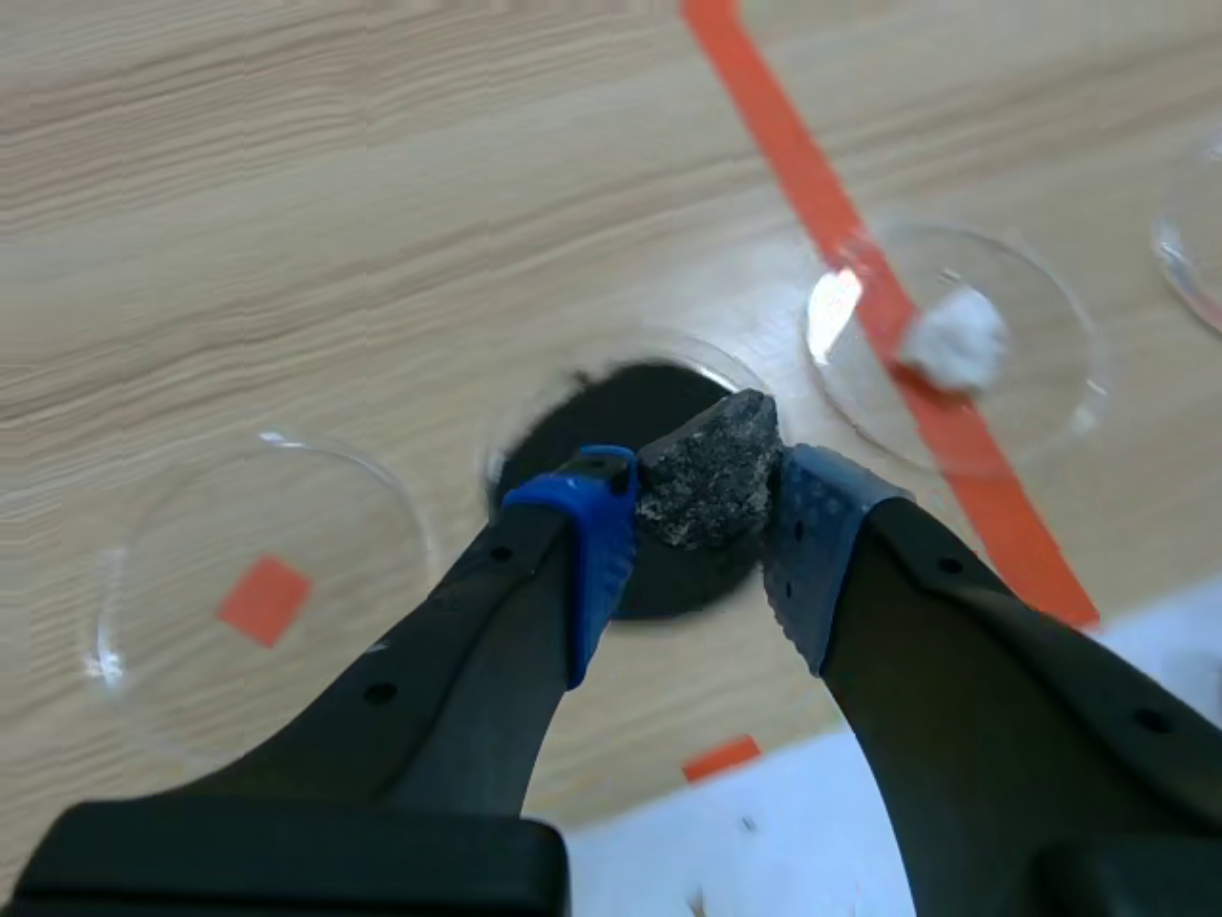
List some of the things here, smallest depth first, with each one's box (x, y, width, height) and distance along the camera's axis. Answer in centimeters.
clear petri dish: [90, 432, 342, 340], 20.8 cm
white rock: [899, 285, 111, 109], 21.9 cm
black powder: [489, 361, 271, 258], 22.2 cm
clear petri dish: [481, 329, 283, 292], 22.4 cm
clear petri dish: [804, 222, 303, 256], 22.7 cm

